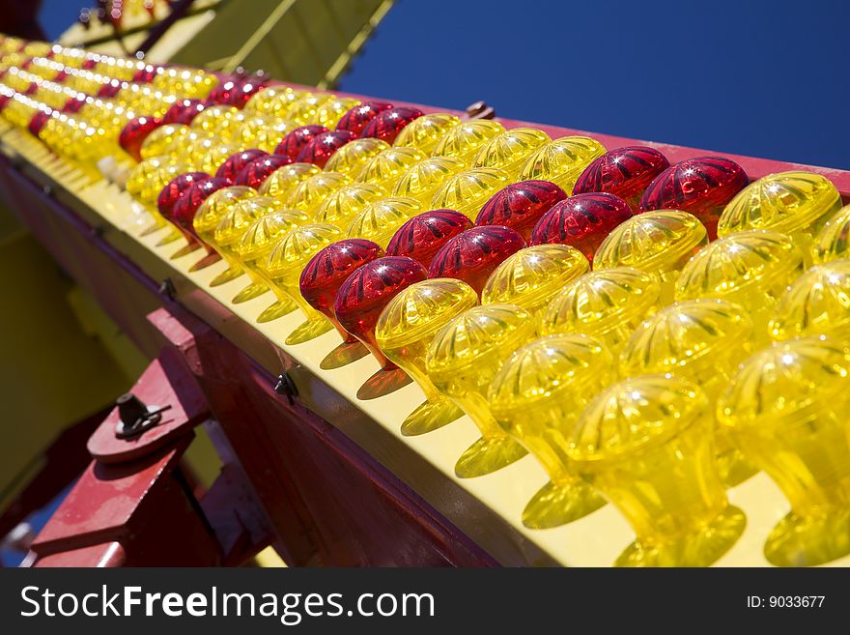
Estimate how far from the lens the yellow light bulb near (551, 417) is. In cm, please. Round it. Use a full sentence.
From where the picture was taken, the yellow light bulb near (551, 417) is about 59 cm away.
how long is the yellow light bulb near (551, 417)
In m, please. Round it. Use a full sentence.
Along its longest axis, the yellow light bulb near (551, 417) measures 0.07 m.
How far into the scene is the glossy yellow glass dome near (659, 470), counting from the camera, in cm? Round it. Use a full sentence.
Looking through the camera, the glossy yellow glass dome near (659, 470) is about 55 cm away.
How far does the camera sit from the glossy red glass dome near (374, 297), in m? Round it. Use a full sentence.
The glossy red glass dome near (374, 297) lies at roughly 0.75 m from the camera.
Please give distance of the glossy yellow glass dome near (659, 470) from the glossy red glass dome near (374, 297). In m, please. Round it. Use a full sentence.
The real-world distance between the glossy yellow glass dome near (659, 470) and the glossy red glass dome near (374, 297) is approximately 0.23 m.
